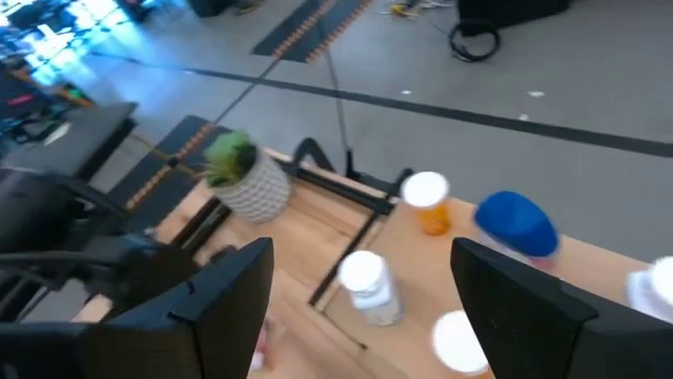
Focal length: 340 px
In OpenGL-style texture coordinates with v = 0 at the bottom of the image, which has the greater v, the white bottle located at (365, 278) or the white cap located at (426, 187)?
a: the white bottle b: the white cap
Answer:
b
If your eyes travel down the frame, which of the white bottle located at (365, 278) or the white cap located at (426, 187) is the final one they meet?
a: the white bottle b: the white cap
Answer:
a
